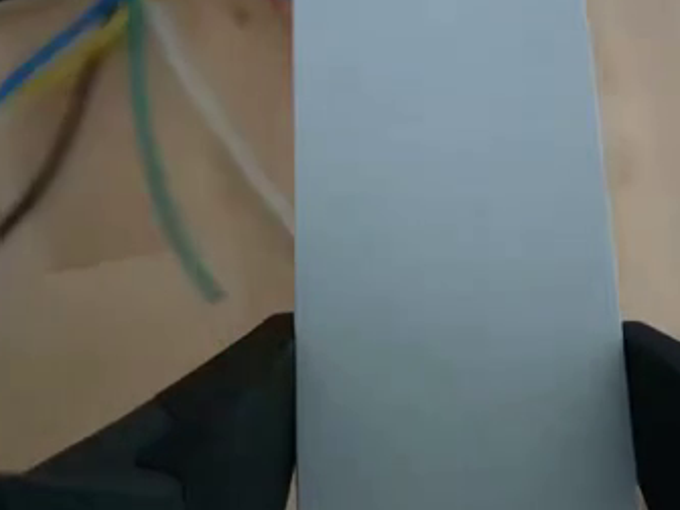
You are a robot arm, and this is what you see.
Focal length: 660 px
### What is the depth value of pixel 626,289?
(a) 25.0 centimeters
(b) 53.4 centimeters
a

### Which would the camera see as farther away: pixel 262,407 or pixel 173,275?
(a) pixel 262,407
(b) pixel 173,275
b

### Compute the depth of pixel 226,110 in camera coordinates.
(a) 19.6 centimeters
(b) 35.1 centimeters
a

